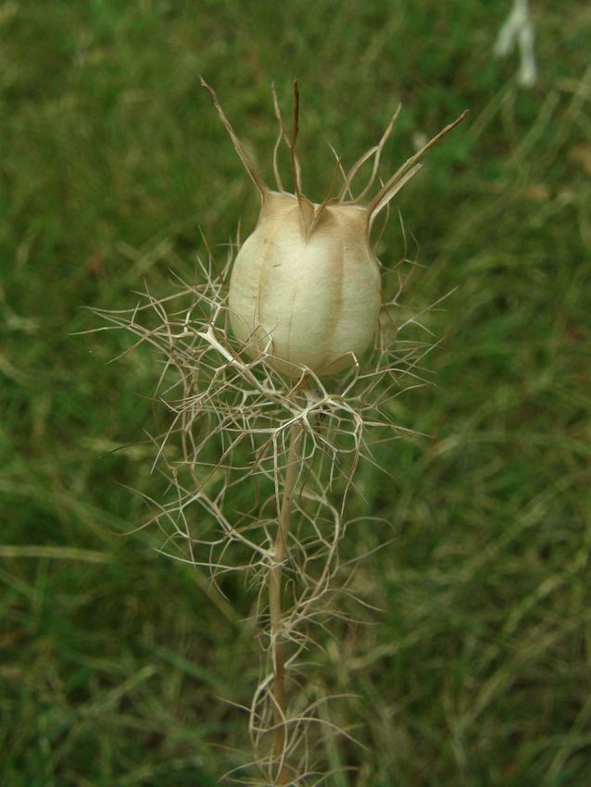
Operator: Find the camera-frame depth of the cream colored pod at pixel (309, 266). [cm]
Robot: 20.8 cm
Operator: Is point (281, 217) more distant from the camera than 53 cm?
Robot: No
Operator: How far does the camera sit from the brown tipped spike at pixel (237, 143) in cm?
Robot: 20.9 cm
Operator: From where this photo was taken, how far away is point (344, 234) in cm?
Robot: 21.0 cm
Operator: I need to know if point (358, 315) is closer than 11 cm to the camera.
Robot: No
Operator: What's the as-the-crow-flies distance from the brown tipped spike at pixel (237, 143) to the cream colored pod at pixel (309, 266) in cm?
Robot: 2.1 cm
